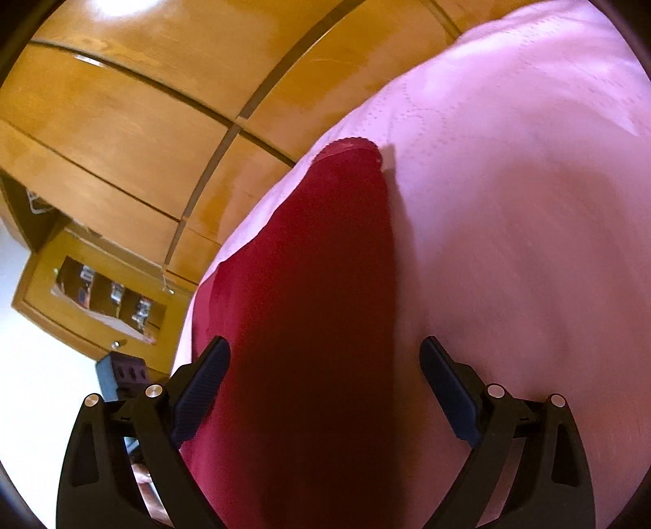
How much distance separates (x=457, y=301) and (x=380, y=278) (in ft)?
0.15

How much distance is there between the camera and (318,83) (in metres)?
0.34

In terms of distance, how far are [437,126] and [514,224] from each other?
11.2 centimetres

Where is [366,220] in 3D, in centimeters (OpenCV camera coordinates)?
(2.7, -3.2, 15.2)

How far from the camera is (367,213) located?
0.509ft

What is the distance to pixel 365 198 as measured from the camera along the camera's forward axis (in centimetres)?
16.1

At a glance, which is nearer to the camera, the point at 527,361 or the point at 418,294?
the point at 527,361

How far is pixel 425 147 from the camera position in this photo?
161 millimetres

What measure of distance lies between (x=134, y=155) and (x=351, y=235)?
645 mm

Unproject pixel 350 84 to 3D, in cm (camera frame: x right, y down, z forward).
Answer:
(4.6, -31.3, 33.5)

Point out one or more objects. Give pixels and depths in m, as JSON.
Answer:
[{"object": "bedspread", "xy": [509, 204], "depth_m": 0.095}]

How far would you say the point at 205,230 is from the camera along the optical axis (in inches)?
27.82

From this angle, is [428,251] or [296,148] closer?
[428,251]

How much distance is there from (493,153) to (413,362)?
125 mm

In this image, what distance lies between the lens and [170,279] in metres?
0.96

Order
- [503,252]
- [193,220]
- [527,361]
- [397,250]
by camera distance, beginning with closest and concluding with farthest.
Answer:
[527,361] < [503,252] < [397,250] < [193,220]

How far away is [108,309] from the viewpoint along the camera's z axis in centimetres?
207.4

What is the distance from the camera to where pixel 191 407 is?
7.5 cm
